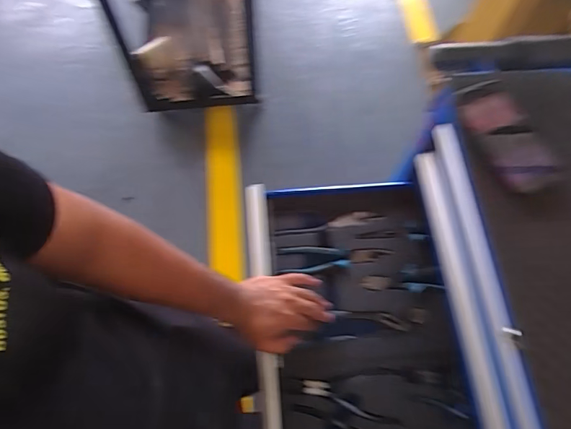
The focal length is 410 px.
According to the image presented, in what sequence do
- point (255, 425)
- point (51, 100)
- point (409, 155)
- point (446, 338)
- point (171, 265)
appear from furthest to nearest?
point (51, 100) > point (409, 155) > point (446, 338) > point (255, 425) > point (171, 265)

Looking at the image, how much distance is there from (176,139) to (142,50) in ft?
1.241

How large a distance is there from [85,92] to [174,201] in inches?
26.96

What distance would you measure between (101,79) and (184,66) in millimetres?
437

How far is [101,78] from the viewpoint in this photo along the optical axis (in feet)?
6.086

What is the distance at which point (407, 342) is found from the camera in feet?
2.123

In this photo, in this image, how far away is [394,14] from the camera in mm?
1979

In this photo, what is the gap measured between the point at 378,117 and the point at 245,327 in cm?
131.9

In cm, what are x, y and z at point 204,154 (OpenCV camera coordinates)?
(-33.0, -24.2, 166.8)

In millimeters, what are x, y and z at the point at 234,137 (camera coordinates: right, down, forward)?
(-219, -331, 1767)

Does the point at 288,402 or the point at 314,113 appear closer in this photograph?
the point at 288,402

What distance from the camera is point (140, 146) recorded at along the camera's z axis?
1716mm

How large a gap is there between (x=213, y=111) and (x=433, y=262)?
1276 millimetres

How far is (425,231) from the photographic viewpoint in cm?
72.0

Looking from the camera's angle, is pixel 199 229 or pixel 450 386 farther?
pixel 199 229

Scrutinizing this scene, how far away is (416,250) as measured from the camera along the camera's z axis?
0.708 metres

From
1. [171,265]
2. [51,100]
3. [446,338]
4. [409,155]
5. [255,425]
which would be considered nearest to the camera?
[171,265]

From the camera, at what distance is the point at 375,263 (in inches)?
27.41

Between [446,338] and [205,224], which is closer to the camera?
[446,338]

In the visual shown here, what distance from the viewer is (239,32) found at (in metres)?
1.811

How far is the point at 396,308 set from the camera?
668 millimetres

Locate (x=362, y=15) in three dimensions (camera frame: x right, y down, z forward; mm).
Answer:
(376, -972, 2005)

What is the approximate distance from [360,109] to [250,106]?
1.510 feet
